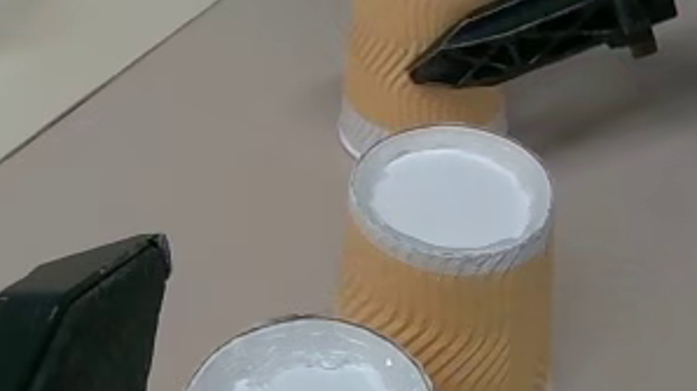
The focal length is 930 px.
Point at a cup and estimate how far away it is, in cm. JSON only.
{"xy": [447, 270], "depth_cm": 21.9}
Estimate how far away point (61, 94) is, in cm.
39.4
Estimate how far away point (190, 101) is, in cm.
39.2
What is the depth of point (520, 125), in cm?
38.5
